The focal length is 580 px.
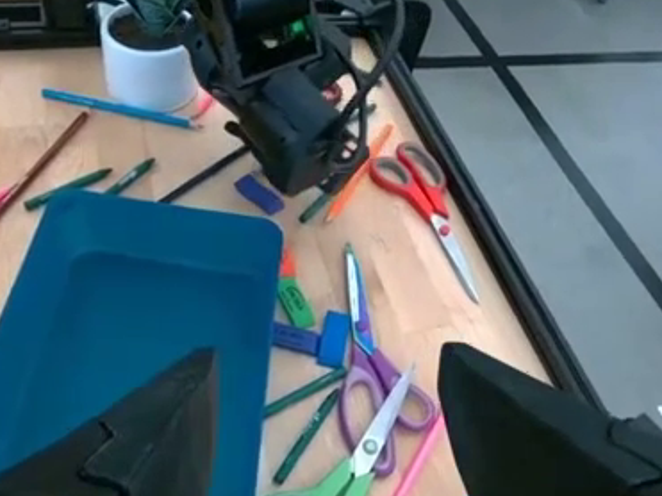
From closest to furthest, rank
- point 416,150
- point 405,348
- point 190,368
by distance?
point 190,368 → point 405,348 → point 416,150

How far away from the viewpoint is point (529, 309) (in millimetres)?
521

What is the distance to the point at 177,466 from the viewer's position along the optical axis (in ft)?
0.242

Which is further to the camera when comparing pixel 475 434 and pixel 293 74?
pixel 293 74

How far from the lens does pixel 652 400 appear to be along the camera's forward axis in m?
1.549

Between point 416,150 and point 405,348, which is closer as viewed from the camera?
point 405,348

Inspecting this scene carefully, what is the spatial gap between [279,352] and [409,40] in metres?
0.495

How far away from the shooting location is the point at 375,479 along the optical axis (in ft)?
1.355

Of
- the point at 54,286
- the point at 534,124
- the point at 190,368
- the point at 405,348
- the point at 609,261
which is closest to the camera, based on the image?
the point at 190,368

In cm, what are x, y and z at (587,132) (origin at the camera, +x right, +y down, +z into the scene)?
(92.4, -41.6, 221.2)

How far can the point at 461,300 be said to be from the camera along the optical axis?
533 millimetres

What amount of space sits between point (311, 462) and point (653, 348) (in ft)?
5.028

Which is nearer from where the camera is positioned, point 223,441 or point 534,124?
point 223,441

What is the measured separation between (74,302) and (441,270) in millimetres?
327

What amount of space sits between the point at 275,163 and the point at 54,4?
1.246 feet

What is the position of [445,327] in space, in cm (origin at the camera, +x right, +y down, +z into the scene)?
(9.7, 6.9, 51.1)

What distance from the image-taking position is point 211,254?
1.580 ft

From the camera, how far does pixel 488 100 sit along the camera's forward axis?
7.270 ft

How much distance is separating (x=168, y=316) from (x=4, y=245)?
15.7 centimetres

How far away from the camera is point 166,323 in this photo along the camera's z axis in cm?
45.5

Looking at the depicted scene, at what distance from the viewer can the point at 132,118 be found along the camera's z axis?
0.590 m

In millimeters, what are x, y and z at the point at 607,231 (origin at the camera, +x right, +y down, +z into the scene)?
(863, -51, 1911)

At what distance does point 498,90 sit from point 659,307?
977 millimetres
